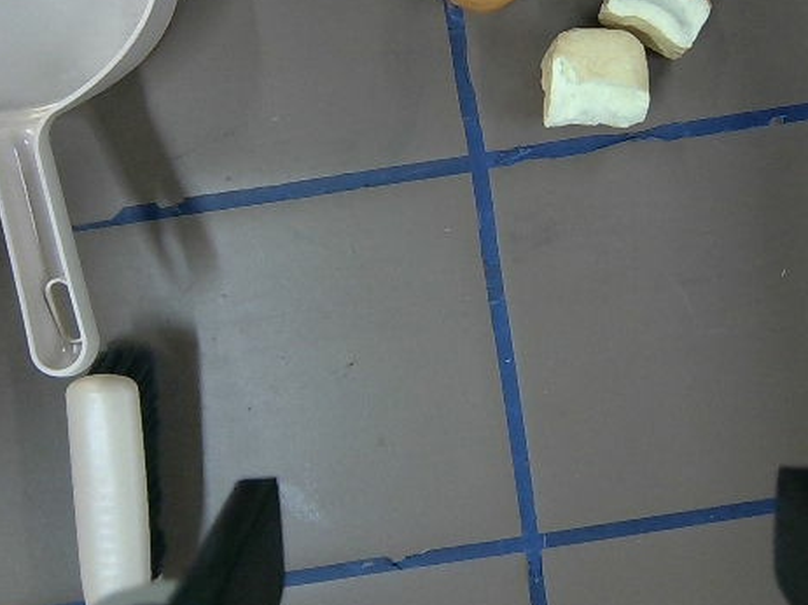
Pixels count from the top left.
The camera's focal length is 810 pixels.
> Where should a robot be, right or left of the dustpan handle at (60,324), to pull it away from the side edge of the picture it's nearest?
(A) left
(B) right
(B) right
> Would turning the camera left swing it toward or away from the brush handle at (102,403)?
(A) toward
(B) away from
(A) toward
